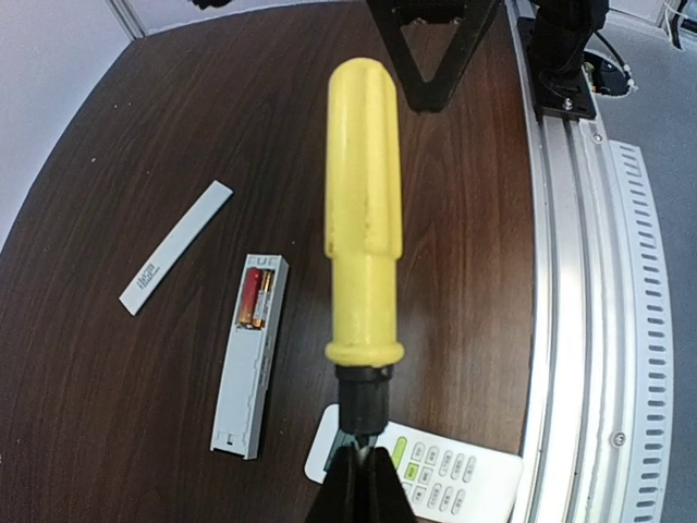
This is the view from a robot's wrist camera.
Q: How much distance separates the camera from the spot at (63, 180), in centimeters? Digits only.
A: 40.5
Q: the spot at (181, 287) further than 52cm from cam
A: No
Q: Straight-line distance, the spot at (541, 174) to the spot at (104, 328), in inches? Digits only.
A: 17.2
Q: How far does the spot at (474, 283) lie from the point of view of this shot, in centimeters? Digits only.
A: 26.6
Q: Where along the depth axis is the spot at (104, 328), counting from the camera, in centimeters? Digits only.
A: 29.8
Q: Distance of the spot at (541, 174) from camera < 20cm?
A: No
